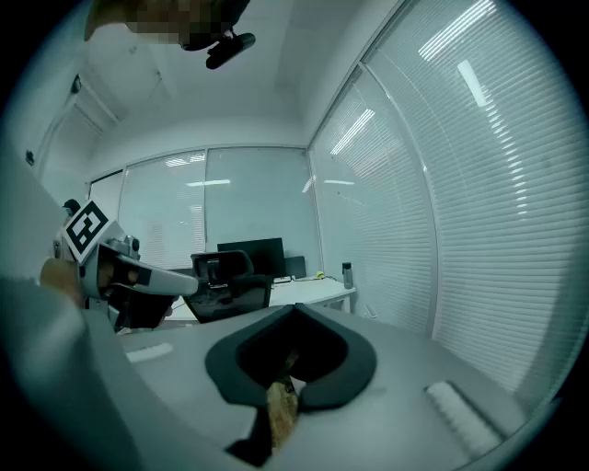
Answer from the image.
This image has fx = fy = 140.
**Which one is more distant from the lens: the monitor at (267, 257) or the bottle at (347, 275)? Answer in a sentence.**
Of the monitor at (267, 257) and the bottle at (347, 275), the more distant from the viewpoint is the monitor.

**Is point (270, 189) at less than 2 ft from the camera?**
No

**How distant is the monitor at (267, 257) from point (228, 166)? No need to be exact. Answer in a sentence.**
The Euclidean distance from point (228, 166) to the monitor at (267, 257) measures 4 ft.

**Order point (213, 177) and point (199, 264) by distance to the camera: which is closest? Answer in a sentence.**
Comparing how far point (213, 177) and point (199, 264) are from the camera, the nearer is point (199, 264).

